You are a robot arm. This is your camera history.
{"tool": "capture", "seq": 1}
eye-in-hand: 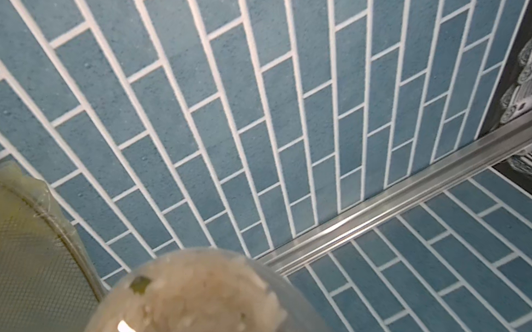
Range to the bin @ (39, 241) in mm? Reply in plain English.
The image puts the bin @ (39, 241) at a depth of 247 millimetres.
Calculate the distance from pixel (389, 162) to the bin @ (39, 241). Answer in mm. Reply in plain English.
From pixel (389, 162) to the bin @ (39, 241) it is 530 millimetres.
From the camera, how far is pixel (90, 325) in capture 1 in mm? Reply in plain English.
The depth of pixel (90, 325) in capture 1 is 73 millimetres.
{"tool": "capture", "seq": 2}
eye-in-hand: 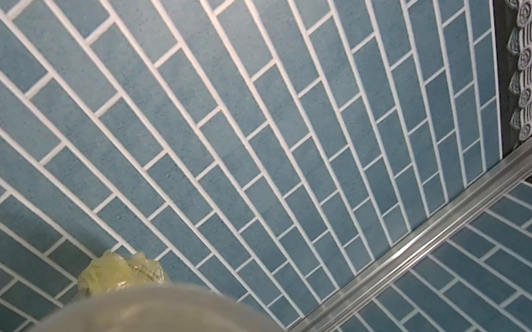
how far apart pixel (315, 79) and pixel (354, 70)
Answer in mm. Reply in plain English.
In the real scene, pixel (315, 79) and pixel (354, 70) are separated by 59 millimetres, point to point.
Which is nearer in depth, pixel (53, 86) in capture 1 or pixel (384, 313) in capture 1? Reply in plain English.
Of the two, pixel (53, 86) in capture 1 and pixel (384, 313) in capture 1, the one nearest the camera is pixel (53, 86) in capture 1.
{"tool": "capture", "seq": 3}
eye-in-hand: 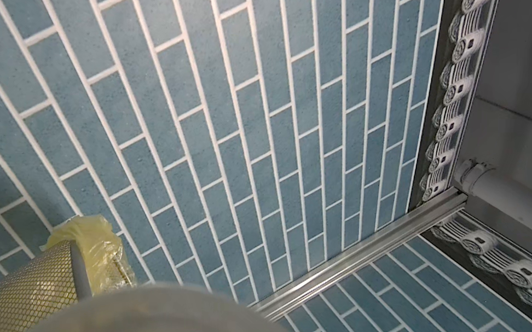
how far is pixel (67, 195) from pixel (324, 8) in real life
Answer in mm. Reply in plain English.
The distance of pixel (324, 8) from pixel (67, 195) is about 398 millimetres.
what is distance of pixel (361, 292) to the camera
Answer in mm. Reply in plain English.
From the lens, pixel (361, 292) is about 851 millimetres away.
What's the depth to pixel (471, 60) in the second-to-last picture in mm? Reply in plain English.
Pixel (471, 60) in the second-to-last picture is at a depth of 652 millimetres.
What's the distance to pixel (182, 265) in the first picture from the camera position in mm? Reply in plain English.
The range from the camera to pixel (182, 265) in the first picture is 81 millimetres.
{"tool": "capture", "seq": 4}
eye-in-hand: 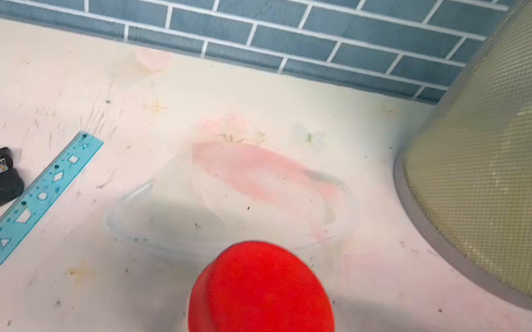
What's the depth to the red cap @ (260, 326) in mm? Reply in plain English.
Measured from the camera, the red cap @ (260, 326) is 188 millimetres away.
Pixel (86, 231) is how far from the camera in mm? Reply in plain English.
From where the picture was taken, pixel (86, 231) is about 309 millimetres away.
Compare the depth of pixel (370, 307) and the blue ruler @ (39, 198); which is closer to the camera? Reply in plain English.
Of pixel (370, 307) and the blue ruler @ (39, 198), the shallower in depth is the blue ruler @ (39, 198).
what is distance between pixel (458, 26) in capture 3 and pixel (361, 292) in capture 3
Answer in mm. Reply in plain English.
Between pixel (458, 26) in capture 3 and pixel (361, 292) in capture 3, the distance is 489 millimetres.
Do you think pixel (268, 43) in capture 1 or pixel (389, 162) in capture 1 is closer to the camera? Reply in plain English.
For pixel (268, 43) in capture 1 versus pixel (389, 162) in capture 1, closer to the camera is pixel (268, 43) in capture 1.
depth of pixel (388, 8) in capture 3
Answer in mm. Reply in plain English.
Pixel (388, 8) in capture 3 has a depth from the camera of 563 millimetres.
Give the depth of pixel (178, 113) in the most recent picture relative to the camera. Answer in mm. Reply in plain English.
The range from the camera to pixel (178, 113) in the most recent picture is 446 millimetres.
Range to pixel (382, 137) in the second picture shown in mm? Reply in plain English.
From the look of it, pixel (382, 137) in the second picture shown is 639 millimetres from the camera.
